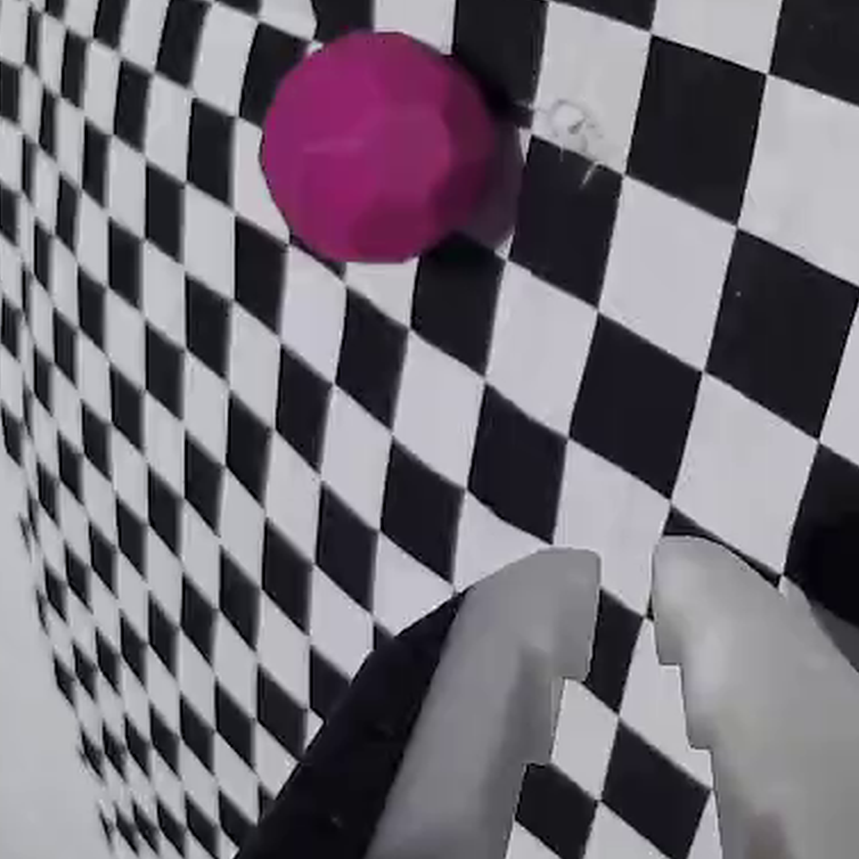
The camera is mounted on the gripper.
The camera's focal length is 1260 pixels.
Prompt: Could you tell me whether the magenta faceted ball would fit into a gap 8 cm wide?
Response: yes

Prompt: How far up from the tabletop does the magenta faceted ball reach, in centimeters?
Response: It stands 3.2 cm high.

